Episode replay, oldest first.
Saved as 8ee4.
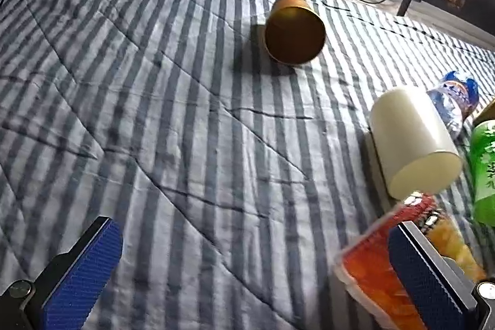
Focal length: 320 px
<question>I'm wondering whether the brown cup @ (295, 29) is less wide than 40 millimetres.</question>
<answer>no</answer>
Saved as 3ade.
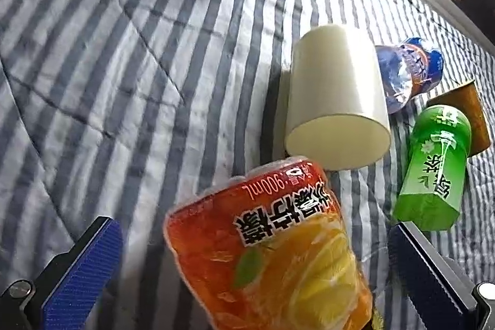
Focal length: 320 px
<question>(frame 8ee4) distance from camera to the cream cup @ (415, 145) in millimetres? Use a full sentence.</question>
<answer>The distance between the camera and the cream cup @ (415, 145) comes out to 254 millimetres.</answer>
